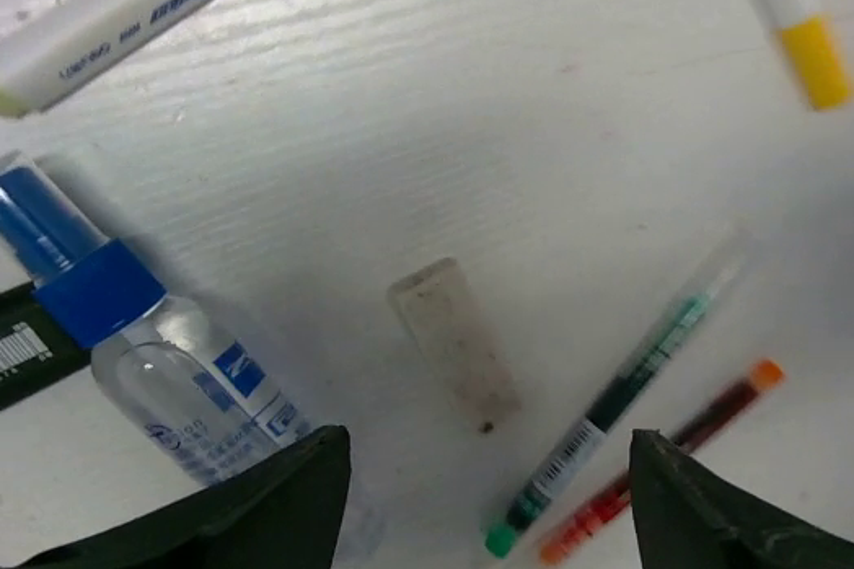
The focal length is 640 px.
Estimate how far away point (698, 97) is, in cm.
19.3
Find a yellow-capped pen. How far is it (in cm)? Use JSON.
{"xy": [802, 30], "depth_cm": 18.8}
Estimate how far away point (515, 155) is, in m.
0.183
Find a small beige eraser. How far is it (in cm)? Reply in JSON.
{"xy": [435, 305], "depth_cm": 18.3}
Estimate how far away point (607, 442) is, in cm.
23.3
